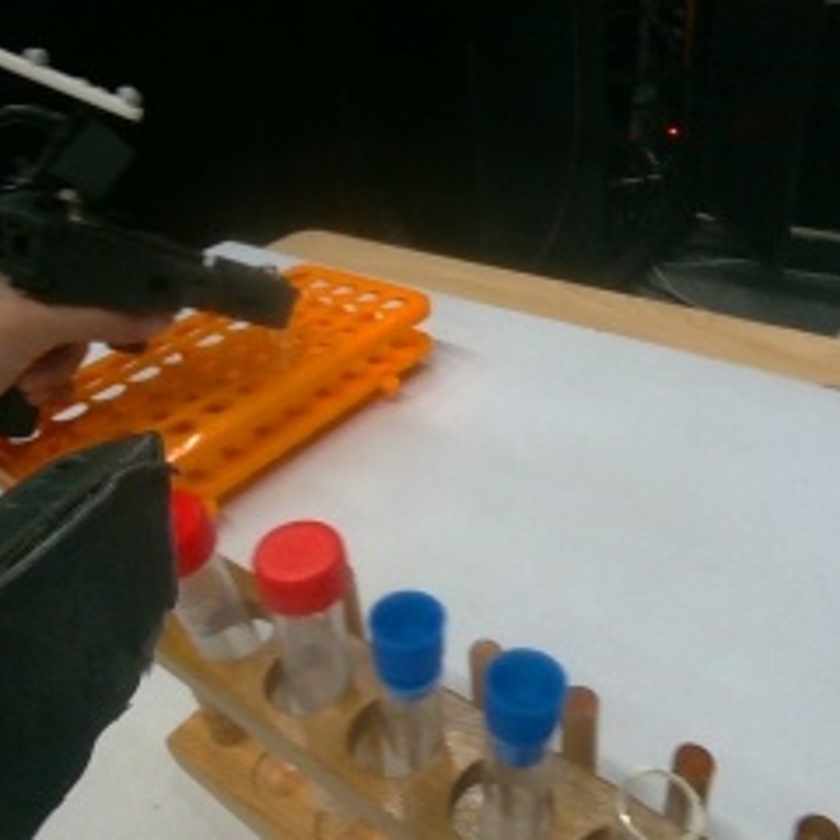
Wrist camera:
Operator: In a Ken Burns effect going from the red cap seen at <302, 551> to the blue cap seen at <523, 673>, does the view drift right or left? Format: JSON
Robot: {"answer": "right"}
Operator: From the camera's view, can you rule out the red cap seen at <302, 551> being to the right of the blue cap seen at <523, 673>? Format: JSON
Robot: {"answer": "yes"}
